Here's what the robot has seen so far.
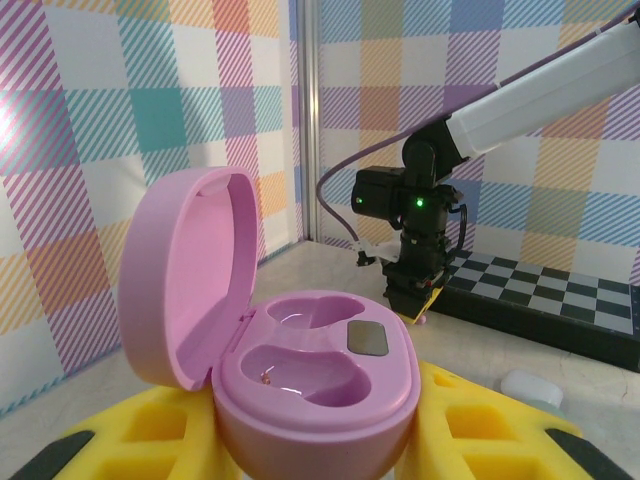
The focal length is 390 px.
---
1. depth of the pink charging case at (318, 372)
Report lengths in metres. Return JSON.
{"estimate_m": 0.082}
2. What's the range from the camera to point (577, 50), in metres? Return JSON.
{"estimate_m": 0.361}
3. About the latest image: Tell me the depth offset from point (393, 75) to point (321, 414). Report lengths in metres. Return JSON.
{"estimate_m": -0.714}
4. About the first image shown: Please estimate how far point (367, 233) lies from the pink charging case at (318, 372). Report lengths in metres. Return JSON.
{"estimate_m": 0.856}
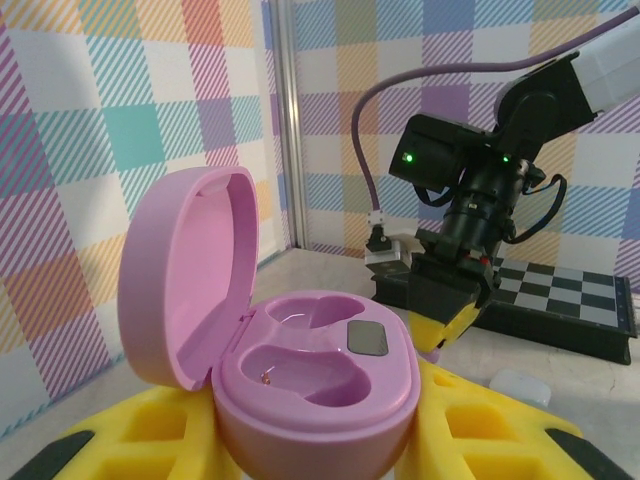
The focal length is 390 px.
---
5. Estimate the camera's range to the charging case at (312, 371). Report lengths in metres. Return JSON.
{"estimate_m": 0.078}
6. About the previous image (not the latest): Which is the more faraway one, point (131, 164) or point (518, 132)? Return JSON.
{"estimate": "point (131, 164)"}
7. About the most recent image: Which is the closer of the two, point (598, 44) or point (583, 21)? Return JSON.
{"estimate": "point (598, 44)"}
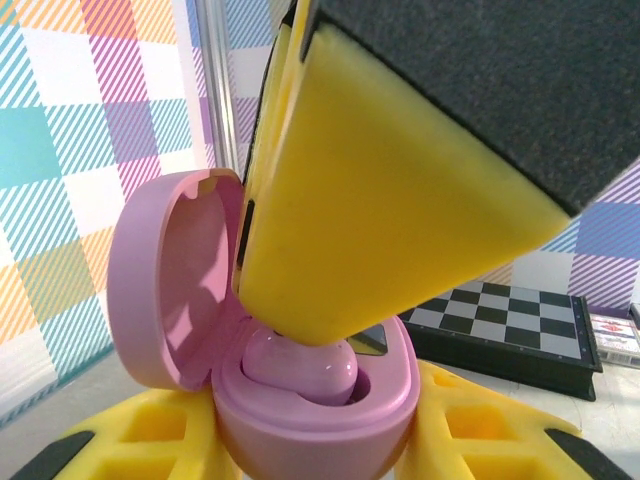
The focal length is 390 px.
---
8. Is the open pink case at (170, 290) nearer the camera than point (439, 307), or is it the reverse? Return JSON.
{"estimate": "open pink case at (170, 290)"}
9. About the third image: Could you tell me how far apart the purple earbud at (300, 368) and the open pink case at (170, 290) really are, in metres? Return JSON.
{"estimate_m": 0.028}
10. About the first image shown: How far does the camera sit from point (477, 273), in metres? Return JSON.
{"estimate_m": 0.654}
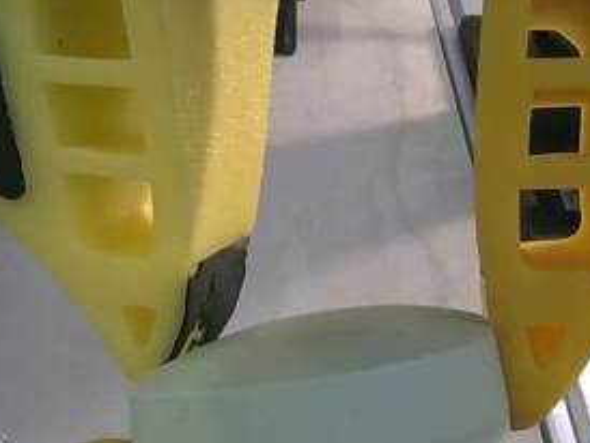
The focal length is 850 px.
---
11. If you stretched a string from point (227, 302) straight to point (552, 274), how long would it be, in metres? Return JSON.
{"estimate_m": 0.045}
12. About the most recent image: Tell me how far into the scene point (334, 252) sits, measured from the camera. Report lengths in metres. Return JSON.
{"estimate_m": 0.402}
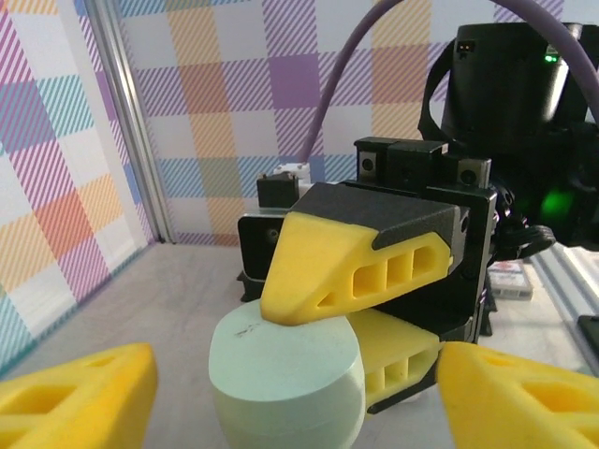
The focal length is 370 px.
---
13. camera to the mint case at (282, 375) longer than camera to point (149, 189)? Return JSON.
{"estimate": false}
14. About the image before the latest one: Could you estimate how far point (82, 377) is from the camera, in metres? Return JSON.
{"estimate_m": 0.343}
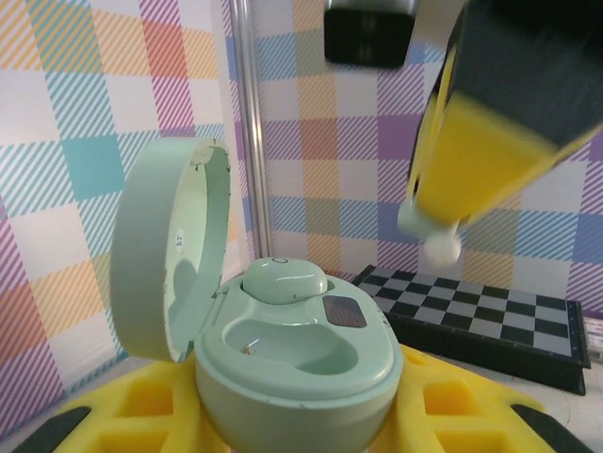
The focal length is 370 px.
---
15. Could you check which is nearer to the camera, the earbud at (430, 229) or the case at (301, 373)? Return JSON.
{"estimate": "case"}
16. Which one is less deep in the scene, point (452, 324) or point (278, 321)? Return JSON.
{"estimate": "point (278, 321)"}
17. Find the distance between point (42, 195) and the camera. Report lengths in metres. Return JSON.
{"estimate_m": 0.490}
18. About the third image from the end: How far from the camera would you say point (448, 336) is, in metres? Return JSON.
{"estimate_m": 0.089}
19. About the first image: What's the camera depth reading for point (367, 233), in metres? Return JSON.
{"estimate_m": 0.928}
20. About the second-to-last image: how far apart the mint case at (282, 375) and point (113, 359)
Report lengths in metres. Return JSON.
{"estimate_m": 0.038}
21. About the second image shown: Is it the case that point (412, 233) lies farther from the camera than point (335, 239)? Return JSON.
{"estimate": false}
